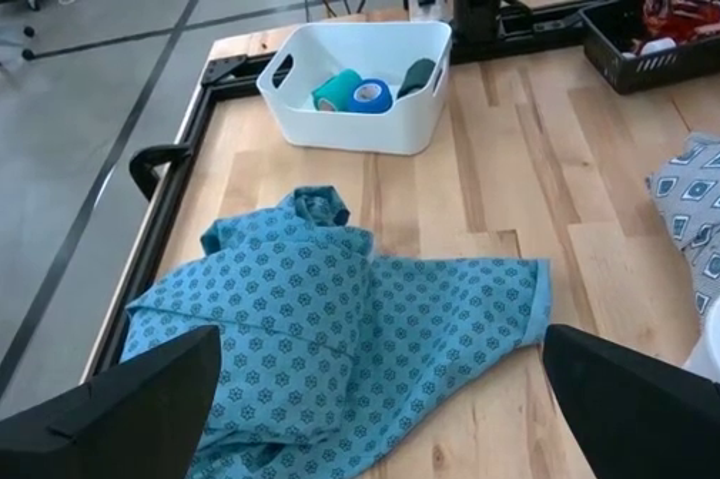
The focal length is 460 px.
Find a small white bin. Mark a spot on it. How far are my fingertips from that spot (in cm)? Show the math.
Where the fingertips would meet: pixel (386, 341), depth ≈ 11.0 cm
Small white bin: pixel (361, 127), depth ≈ 48.6 cm
Forward = object depth - fingertip depth = 48.6 - 11.0 = 37.6 cm
Right of the fingertips ≈ 0.9 cm
Down from the fingertips ≈ -16.0 cm
Total distance = √(forward² + right² + down²) = √(37.6² + 0.9² + (-16.0)²) = 40.9 cm
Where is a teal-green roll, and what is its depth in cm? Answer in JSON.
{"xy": [338, 93], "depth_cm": 51.6}
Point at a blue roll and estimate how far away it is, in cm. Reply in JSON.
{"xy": [374, 97], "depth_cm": 48.9}
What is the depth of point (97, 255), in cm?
172.1
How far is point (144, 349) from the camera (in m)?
0.320
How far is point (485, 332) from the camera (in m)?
0.331
